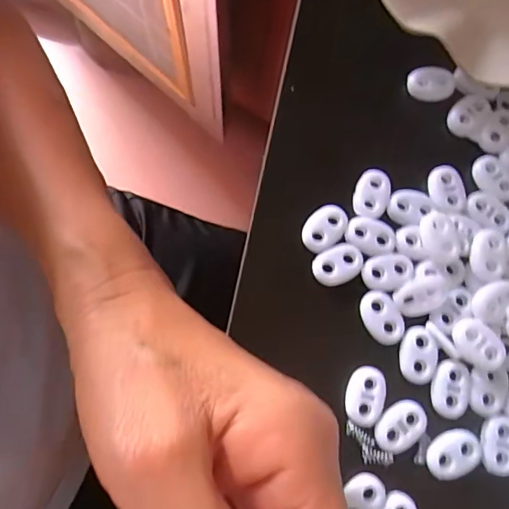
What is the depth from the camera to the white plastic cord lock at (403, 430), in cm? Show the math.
Opposite edges: (421, 406), (380, 448)
Actual span parallel to the image plane ≈ 2.4 cm
Span in the image = √((421 − 380)² + (448 − 406)²) = 59 px
Focal length ≈ 470 px
Distance from the camera = focal length × actual span ÷ span in the image = 470 × 2.4 ÷ 59 = 19.1 cm
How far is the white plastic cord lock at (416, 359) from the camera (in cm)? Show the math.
Opposite edges: (418, 325), (418, 385)
Actual span parallel to the image plane ≈ 2.5 cm
Span in the image = 385 − 325 = 60 px
Distance from the camera = focal length × actual span ÷ span in the image = 470 × 2.5 ÷ 60 = 19.6 cm
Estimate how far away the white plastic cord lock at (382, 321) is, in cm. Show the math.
Opposite edges: (366, 293), (396, 343)
Actual span parallel to the image plane ≈ 2.5 cm
Span in the image = √((396 − 366)² + (343 − 293)²) = 58 px
Distance from the camera = focal length × actual span ÷ span in the image = 470 × 2.5 ÷ 58 = 20.3 cm
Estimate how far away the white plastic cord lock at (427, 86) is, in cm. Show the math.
Opposite edges: (406, 85), (455, 85)
Actual span parallel to the image plane ≈ 2.4 cm
Span in the image = 455 − 406 = 49 px
Distance from the camera = focal length × actual span ÷ span in the image = 470 × 2.4 ÷ 49 = 23.0 cm
